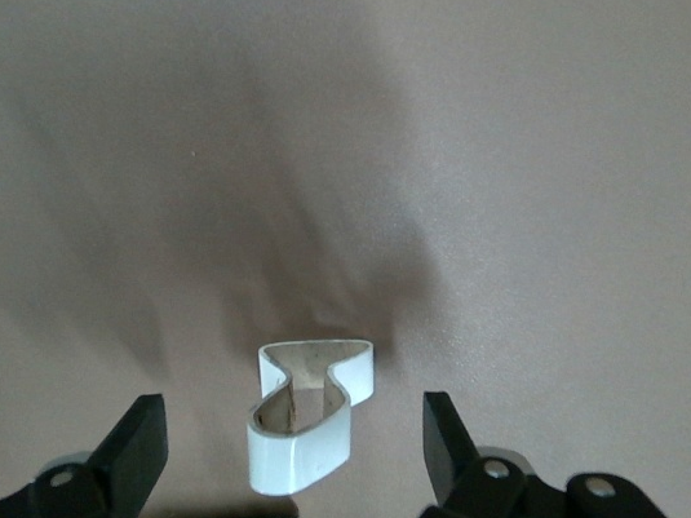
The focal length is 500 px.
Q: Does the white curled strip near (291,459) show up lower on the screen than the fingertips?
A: Yes.
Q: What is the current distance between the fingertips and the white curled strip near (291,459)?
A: 38 mm from the fingertips.
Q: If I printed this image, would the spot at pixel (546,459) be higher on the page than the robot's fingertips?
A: No.
